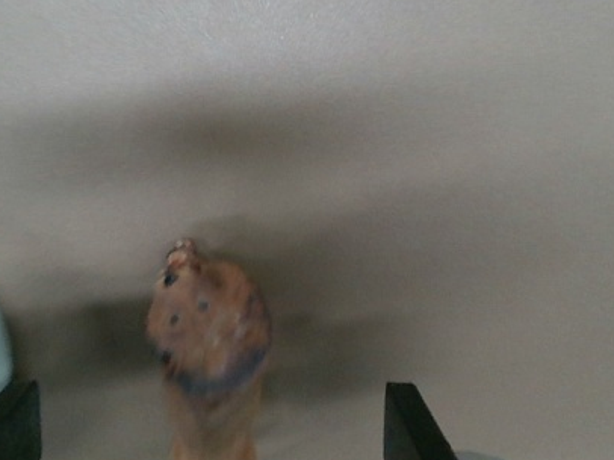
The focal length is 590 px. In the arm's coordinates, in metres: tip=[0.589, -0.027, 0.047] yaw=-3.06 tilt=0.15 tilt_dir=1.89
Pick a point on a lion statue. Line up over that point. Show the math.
Lion statue: at (210, 380)
Where the gripper would land: (214, 396)
Error right in the picture ≈ 0.000 m
Error up in the picture ≈ 0.016 m
Picture right, in the arm's axes = (cos(yaw), sin(yaw)) = (cos(-3.06), sin(-3.06)) = (-0.997, -0.082)
Picture up, in the arm's axes = (-sin(yaw), cos(yaw)) = (0.082, -0.997)
Move = error right × picture right + error up × picture up = 0.000 × (-0.997, -0.082) + 0.016 × (0.082, -0.997) = (0.001, -0.016) m
Target = tip + move = (0.589, -0.027) + (0.001, -0.016) = (0.590, -0.043) m
Distance to move = √(0.001² + (-0.016)²) = 0.016 m
Lined up before moving (within 0.02 m)? 0.016 < 0.02, so yes
